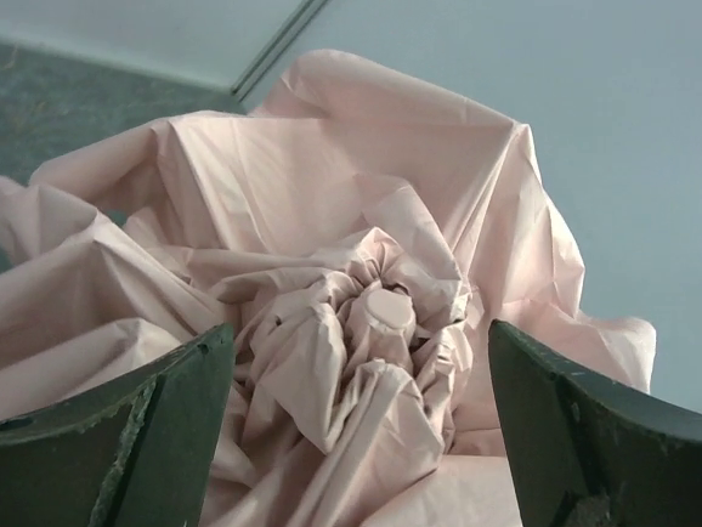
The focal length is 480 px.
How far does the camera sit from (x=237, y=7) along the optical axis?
0.857 meters

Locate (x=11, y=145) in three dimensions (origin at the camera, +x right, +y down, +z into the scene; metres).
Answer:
(-0.400, -0.139, 0.571)

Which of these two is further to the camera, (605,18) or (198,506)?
(605,18)

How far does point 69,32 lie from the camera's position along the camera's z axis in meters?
0.721

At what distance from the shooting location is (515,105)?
0.779 meters

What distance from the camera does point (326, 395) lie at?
7.92 inches

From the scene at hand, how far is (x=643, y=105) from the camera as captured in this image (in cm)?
68.4

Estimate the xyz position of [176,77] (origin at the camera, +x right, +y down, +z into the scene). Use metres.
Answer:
(-0.321, -0.343, 0.888)

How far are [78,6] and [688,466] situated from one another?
2.839 ft

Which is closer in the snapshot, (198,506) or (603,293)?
(198,506)

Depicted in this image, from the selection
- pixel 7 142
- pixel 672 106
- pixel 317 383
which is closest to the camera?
pixel 317 383

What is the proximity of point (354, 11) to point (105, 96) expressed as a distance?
1.545 feet

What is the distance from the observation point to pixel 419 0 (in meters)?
0.834

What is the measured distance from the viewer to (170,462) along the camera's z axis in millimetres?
101

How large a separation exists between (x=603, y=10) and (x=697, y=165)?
10.54 inches

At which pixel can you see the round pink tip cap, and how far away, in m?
(390, 309), 0.228 m

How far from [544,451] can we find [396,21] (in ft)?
2.955

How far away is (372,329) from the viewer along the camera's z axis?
218mm
